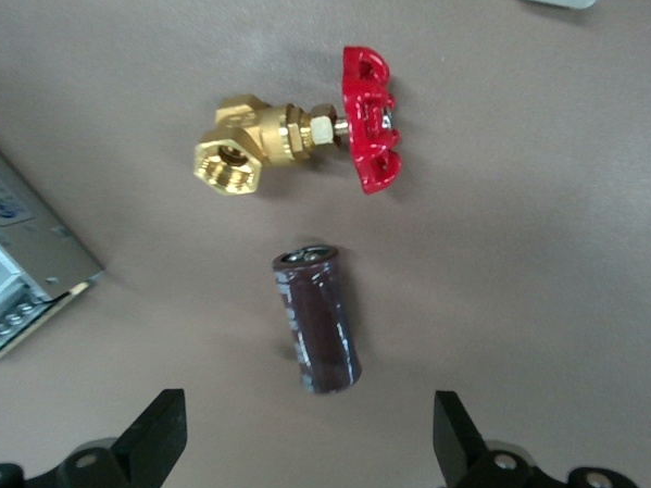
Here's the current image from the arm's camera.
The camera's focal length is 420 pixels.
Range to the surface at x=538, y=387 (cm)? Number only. 20.5
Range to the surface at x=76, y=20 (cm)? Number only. 18.2
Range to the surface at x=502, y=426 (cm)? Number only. 21.3
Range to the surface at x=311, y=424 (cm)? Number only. 22.5
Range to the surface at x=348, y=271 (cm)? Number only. 19.9
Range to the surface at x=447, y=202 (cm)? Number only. 18.5
